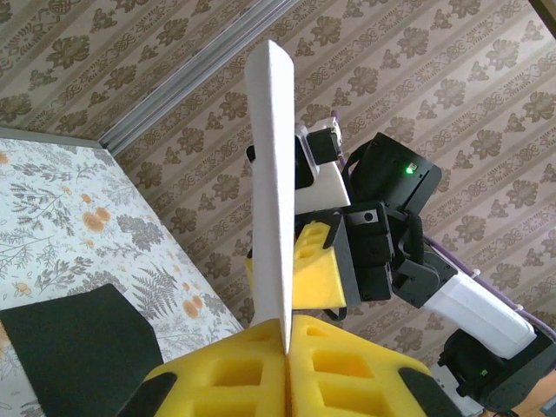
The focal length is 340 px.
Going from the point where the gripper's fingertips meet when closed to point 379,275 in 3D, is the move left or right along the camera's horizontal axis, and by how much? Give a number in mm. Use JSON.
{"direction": "right", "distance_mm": 65}

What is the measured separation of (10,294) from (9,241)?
0.245 feet

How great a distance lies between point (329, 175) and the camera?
239 mm

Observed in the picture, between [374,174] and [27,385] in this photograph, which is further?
[27,385]

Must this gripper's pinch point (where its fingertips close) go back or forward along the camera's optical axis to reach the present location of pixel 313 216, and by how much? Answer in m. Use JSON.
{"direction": "forward", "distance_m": 0.139}

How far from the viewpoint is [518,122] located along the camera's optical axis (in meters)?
0.756

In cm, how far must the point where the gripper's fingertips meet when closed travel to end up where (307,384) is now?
3.4

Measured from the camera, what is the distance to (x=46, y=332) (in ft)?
1.237

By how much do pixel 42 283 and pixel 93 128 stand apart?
0.452m

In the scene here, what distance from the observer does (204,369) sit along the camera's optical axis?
6.6 cm

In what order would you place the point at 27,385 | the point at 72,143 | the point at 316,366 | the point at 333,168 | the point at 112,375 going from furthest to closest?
the point at 72,143, the point at 112,375, the point at 27,385, the point at 333,168, the point at 316,366

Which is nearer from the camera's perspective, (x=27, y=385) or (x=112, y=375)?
(x=27, y=385)

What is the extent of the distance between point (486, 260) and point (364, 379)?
0.877m

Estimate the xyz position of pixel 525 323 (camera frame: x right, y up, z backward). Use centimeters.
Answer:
(30.2, -14.2, -41.4)

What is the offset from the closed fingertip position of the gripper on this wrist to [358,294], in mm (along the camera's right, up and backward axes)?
(49, -22, -129)

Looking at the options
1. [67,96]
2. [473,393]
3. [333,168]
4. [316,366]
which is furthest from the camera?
[67,96]

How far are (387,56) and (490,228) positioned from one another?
465 mm

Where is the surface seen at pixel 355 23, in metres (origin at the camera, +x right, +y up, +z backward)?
(0.170, 0.420, -0.761)

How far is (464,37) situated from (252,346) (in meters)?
0.891

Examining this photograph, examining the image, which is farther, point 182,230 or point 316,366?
point 182,230

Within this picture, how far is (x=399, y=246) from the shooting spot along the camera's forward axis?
12.27 inches

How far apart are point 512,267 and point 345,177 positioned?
71.0 centimetres

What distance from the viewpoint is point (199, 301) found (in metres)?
0.701

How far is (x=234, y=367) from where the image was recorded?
0.073 meters

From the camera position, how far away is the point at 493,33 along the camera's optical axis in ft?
2.428

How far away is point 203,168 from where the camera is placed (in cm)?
82.7

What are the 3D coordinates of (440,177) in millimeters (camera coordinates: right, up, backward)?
(143, 28, -303)
